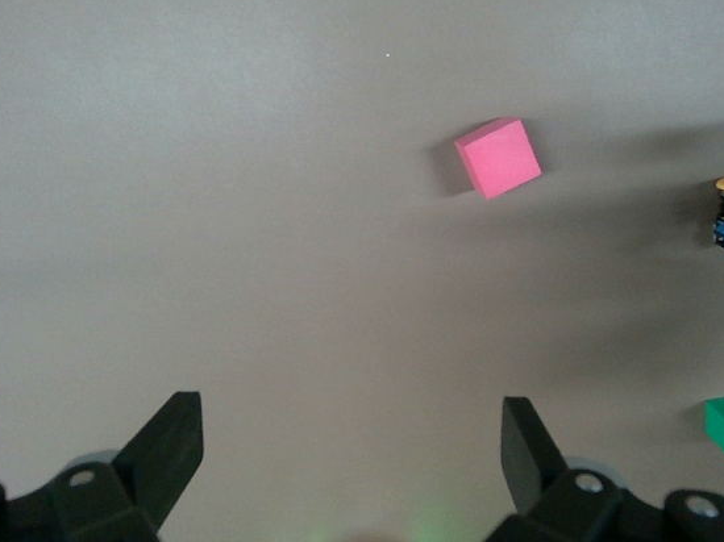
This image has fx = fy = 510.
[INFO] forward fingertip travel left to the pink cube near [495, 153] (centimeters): 34
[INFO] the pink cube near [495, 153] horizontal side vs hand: right
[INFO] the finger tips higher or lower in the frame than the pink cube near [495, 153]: lower
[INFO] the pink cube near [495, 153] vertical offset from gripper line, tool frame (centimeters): 11 up
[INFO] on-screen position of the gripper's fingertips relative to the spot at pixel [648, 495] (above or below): above
